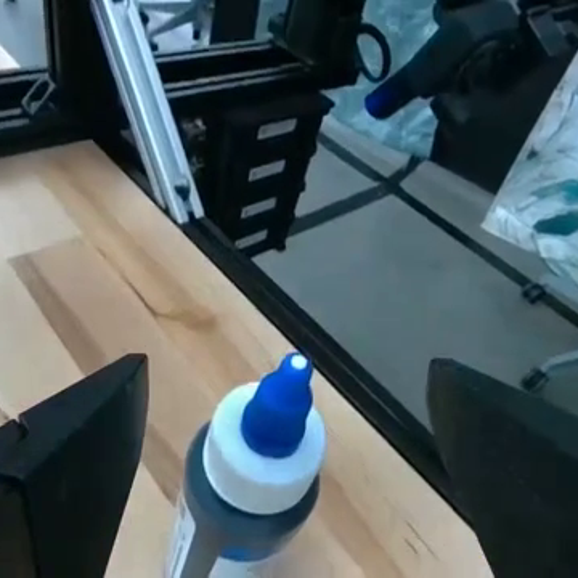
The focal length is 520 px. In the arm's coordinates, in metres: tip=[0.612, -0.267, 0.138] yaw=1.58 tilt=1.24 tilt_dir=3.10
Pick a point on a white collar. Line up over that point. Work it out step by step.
White collar: pixel (260, 480)
Going straight down, the gripper lands at: (299, 384)
Gap right in the picture ≈ -0.006 m
Gap up in the picture ≈ -0.011 m
Picture right, in the arm's axes = (cos(yaw), sin(yaw)) = (cos(1.58), sin(1.58)) = (-0.009, 1.000)
Picture up, in the arm's axes = (-sin(yaw), cos(yaw)) = (-1.000, -0.009)
Move = gap right × picture right + gap up × picture up = -0.006 × (-0.009, 1.000) + (-0.011) × (-1.000, -0.009) = (0.011, -0.006) m
Goal = tip + move = (0.612, -0.267) + (0.011, -0.006) = (0.623, -0.273) m
Distance to move = √(0.011² + (-0.006)²) = 0.013 m
Lined up before the move (within 0.02 m)? 0.013 < 0.02, so yes
